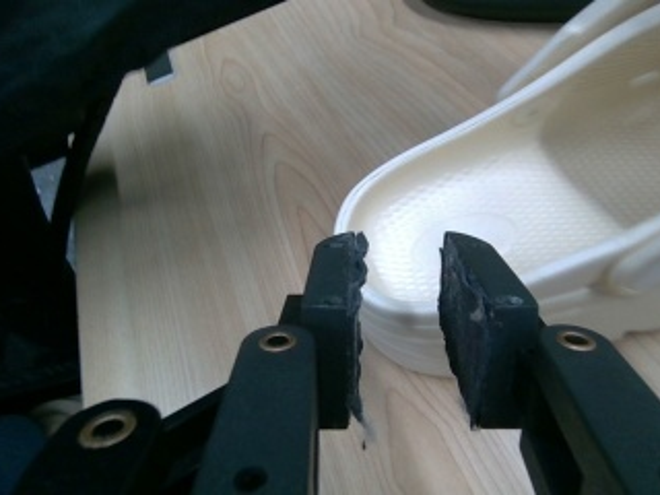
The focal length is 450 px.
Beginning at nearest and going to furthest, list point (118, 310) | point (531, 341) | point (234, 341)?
point (531, 341) < point (234, 341) < point (118, 310)

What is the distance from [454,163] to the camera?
0.178m

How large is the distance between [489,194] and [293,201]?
0.358 ft

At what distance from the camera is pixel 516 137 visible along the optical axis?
174 mm

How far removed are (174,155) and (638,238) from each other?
0.853 ft

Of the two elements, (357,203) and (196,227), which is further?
(196,227)

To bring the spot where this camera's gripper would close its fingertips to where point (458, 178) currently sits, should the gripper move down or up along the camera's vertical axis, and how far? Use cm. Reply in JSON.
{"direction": "up", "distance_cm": 3.5}

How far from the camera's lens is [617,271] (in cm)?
12.8

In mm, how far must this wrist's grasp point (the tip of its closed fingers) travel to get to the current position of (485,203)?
83

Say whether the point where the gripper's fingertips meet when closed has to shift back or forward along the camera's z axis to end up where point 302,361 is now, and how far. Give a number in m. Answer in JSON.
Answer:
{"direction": "back", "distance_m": 0.045}

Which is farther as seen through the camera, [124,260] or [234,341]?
[124,260]

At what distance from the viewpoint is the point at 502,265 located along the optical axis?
0.084 meters

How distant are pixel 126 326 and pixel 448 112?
20.8 cm

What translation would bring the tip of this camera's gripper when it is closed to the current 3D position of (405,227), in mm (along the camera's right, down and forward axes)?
(12, -14, 64)

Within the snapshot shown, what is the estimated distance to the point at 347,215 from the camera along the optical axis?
17.1 cm

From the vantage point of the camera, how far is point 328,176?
9.85 inches

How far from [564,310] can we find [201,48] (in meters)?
0.332

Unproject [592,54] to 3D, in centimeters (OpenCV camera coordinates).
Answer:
(9.7, -7.1, 15.7)

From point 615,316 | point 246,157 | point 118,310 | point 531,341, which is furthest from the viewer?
point 246,157

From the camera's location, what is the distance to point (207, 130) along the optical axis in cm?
30.0

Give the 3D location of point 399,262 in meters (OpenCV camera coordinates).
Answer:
(0.027, 0.006, 0.170)

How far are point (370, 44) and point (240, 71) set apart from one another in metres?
0.095

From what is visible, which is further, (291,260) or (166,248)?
(166,248)

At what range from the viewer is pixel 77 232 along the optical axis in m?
0.278

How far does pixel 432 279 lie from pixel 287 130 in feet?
0.508

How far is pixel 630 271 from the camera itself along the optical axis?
0.419ft

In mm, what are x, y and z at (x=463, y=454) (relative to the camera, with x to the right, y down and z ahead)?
(48, 75, 159)
